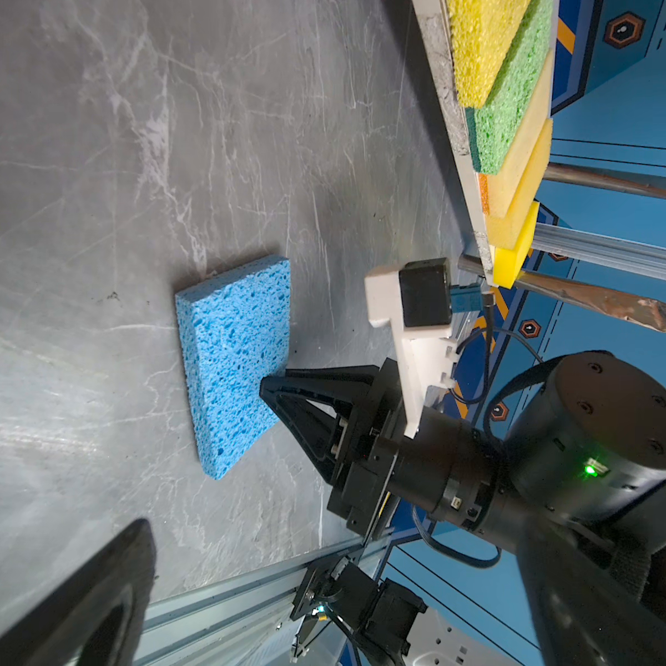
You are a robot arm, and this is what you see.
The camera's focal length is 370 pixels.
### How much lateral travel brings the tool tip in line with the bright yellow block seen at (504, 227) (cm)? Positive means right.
18

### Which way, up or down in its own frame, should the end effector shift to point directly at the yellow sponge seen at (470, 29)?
up

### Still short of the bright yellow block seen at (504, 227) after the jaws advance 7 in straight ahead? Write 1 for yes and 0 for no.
1

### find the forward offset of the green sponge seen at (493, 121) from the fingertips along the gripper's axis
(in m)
0.22

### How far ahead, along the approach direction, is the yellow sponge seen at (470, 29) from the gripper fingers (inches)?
7

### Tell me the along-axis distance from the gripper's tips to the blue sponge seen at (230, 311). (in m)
0.13

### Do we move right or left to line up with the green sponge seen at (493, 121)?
right

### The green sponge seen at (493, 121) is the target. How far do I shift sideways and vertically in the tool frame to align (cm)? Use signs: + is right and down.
(11, -9)

